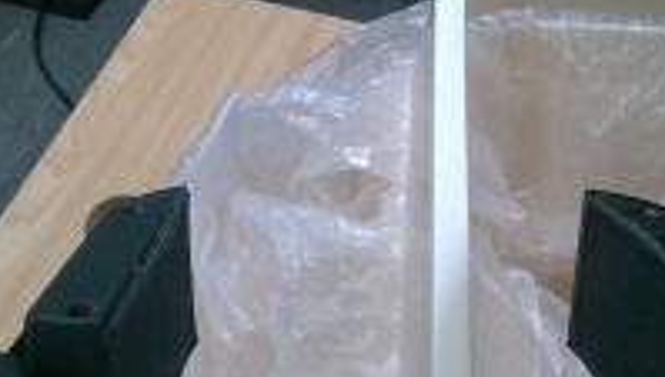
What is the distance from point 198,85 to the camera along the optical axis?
1.918ft

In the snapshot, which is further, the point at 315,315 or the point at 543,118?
the point at 543,118

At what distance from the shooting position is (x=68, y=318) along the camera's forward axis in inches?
2.69

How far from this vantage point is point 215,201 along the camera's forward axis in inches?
6.72

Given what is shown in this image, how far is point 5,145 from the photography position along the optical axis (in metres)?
1.378

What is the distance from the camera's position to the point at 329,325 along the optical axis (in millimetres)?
143

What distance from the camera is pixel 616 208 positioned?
9.7cm

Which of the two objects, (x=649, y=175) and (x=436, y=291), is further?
(x=649, y=175)

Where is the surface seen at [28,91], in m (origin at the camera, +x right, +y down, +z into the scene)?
(-0.618, -0.197, 1.457)

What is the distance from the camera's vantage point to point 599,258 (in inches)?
3.91

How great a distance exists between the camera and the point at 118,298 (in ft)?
0.240

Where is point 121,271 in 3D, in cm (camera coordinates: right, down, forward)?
(-2.3, 0.9, 7.8)

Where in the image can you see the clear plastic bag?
(315,301)

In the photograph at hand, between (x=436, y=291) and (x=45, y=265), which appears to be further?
(x=45, y=265)

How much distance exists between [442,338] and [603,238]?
0.104 ft

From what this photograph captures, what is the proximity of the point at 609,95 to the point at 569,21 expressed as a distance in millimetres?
26

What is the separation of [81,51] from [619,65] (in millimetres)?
1478

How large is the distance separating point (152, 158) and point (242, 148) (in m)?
0.387
